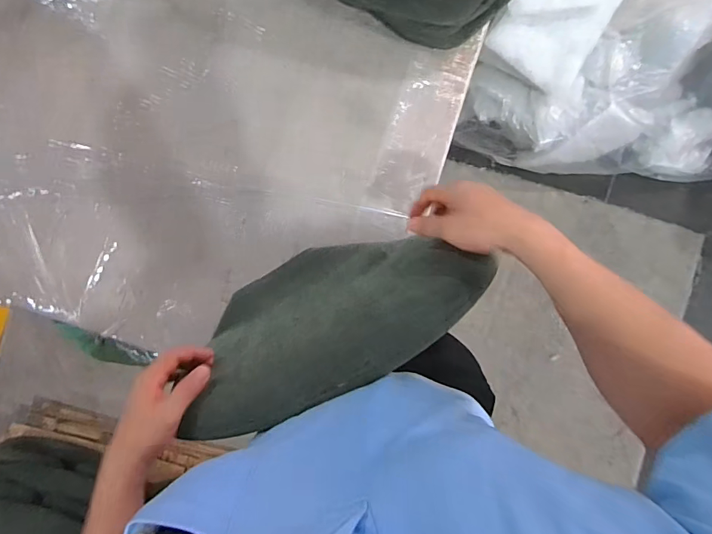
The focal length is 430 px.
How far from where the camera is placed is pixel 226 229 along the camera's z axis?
669 mm

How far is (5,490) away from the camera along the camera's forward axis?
1.003 metres

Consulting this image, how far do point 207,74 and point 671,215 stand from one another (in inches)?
59.31

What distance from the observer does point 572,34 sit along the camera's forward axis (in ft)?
3.973

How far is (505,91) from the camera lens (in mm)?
1289

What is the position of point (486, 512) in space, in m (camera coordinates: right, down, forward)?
(0.071, 0.136, 0.247)

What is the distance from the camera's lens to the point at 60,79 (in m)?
0.665

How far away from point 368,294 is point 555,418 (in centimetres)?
110.5

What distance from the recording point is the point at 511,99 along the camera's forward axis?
4.229 ft

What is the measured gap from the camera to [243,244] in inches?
26.40

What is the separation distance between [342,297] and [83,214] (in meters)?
0.439

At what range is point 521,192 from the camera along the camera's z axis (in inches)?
55.95

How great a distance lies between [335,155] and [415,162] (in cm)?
12.7

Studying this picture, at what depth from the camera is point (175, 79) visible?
66.5 cm

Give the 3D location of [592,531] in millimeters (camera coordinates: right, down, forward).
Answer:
(121, 137, 235)

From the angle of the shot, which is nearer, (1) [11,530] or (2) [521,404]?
(1) [11,530]

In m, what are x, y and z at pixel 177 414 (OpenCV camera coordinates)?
(-0.199, 0.165, 0.467)

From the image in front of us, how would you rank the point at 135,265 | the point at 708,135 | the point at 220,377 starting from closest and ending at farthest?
the point at 220,377, the point at 135,265, the point at 708,135

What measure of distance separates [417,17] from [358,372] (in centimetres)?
51.5

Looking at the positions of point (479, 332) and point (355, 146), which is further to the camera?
point (479, 332)

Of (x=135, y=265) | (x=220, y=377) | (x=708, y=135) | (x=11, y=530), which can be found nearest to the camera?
(x=220, y=377)

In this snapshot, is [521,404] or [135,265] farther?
[521,404]

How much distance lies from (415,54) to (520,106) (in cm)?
71.0
